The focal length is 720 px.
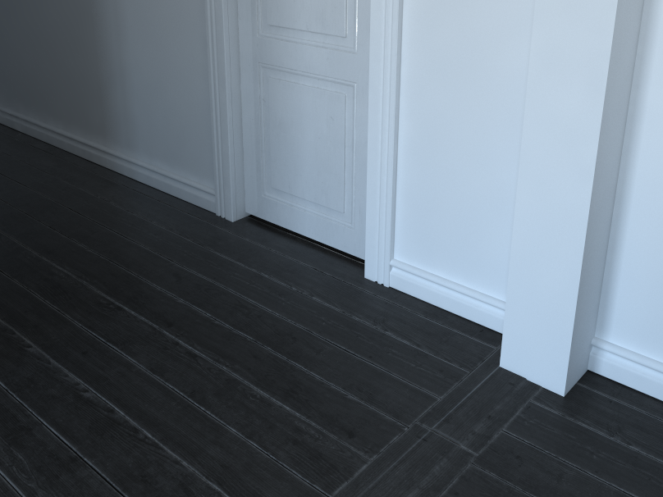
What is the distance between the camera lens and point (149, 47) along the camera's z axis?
136 inches

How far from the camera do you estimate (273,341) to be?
256 cm

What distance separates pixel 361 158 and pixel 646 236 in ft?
3.70

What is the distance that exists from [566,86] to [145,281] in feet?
5.90

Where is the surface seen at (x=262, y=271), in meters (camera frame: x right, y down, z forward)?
(-0.28, 0.09, 3.00)

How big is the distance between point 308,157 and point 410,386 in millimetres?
1141

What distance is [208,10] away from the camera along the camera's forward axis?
304 centimetres

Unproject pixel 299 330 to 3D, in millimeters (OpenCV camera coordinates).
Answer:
(-115, 285, 2625)

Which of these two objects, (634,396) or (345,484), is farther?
(634,396)

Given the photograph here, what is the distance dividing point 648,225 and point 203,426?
1.43m

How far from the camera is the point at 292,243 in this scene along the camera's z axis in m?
3.23

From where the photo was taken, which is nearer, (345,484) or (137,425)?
(345,484)

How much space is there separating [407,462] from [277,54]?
172cm

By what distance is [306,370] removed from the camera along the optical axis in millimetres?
2420

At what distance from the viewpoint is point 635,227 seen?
2.16 m

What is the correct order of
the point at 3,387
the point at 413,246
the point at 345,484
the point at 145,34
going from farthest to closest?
the point at 145,34 > the point at 413,246 > the point at 3,387 > the point at 345,484

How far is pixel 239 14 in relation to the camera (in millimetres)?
3040

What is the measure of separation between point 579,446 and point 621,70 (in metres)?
1.06

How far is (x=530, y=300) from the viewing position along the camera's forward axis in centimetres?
226

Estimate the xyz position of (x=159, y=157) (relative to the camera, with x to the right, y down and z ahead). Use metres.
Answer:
(-0.89, -0.47, 3.71)

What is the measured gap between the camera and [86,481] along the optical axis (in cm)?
200

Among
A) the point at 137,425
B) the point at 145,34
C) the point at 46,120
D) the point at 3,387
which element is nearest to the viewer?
the point at 137,425
